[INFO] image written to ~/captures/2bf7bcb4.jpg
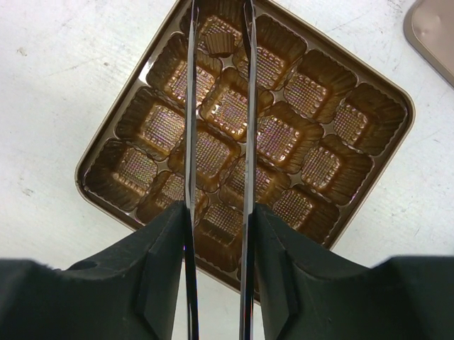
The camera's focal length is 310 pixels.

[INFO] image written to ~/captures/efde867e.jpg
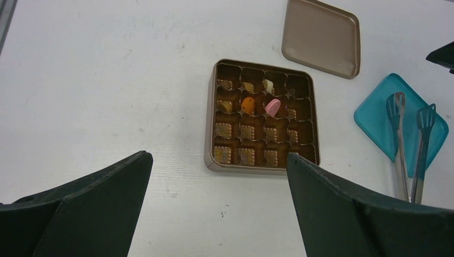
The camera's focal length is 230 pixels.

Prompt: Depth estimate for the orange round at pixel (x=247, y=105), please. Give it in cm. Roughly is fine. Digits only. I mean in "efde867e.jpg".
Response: 40

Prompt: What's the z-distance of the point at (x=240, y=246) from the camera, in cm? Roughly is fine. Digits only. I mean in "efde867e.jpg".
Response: 36

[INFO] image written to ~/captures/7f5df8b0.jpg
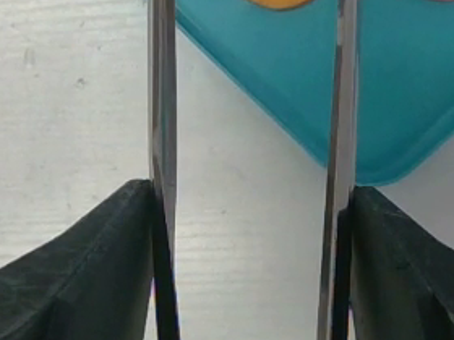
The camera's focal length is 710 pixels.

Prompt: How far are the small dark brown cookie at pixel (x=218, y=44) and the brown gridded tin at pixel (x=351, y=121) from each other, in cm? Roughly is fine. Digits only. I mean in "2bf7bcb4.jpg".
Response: 12

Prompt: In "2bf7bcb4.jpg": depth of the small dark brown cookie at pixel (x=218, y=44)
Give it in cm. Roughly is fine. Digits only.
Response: 23

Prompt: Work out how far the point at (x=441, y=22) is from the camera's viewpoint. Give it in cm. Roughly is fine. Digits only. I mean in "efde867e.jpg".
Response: 65

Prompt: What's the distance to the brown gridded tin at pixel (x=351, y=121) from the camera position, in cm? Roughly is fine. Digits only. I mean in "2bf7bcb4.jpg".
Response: 26

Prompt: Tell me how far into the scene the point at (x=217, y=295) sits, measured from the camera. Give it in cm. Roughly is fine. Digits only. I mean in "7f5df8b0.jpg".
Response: 28

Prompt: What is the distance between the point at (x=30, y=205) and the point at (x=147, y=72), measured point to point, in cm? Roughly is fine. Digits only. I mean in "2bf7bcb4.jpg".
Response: 16

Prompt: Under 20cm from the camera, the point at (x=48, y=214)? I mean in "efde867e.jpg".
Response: Yes.

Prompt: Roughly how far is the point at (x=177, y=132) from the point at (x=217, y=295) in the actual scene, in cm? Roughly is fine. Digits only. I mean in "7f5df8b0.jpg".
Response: 7

